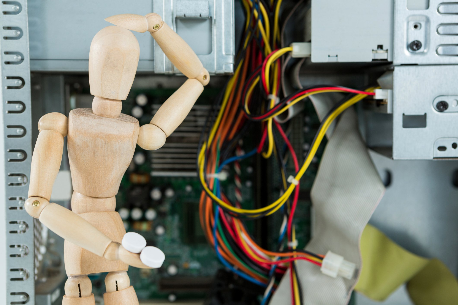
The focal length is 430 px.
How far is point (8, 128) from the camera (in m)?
0.268
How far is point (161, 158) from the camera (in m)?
0.360
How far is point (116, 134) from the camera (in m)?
0.230
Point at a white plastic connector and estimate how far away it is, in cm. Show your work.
Pixel: (337, 266)
Endpoints: (323, 261), (354, 272)
Size in pixels = √((354 − 323)² + (272 − 261)²) = 33 px
Real size ≈ 2.4 cm
Distance from the camera = focal length × real size ÷ size in pixels = 430 × 2.4 ÷ 33 = 31.3 cm
